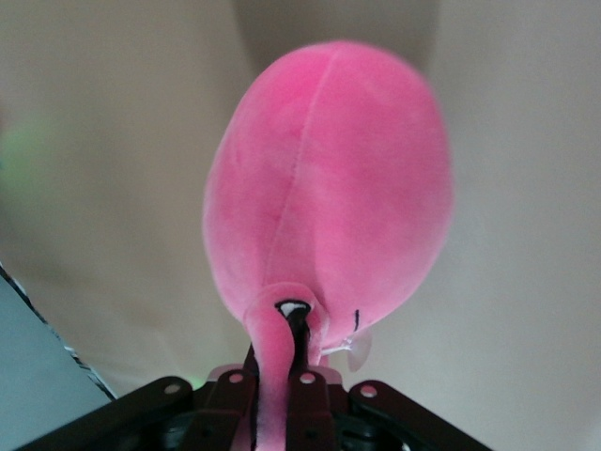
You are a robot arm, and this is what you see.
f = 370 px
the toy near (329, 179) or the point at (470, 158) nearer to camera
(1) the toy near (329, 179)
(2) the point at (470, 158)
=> 1
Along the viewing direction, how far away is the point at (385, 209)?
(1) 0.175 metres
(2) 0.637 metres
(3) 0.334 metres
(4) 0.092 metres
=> 1
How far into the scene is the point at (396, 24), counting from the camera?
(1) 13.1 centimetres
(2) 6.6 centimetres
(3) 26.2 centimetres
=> 3
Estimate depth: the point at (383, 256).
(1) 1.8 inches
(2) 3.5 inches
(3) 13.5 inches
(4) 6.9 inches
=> 4
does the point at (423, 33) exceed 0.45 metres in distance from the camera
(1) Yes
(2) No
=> 2
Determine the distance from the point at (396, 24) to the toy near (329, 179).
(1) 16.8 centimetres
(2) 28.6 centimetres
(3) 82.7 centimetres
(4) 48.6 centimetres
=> 1
